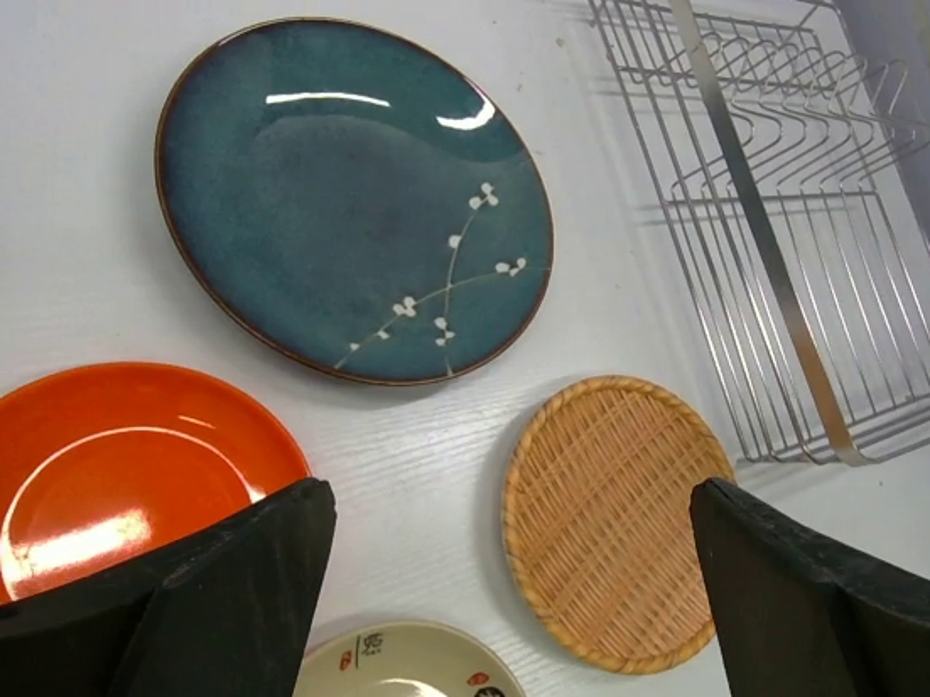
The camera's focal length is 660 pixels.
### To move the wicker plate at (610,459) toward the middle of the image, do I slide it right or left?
left

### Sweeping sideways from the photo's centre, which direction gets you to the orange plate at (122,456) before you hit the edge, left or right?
left

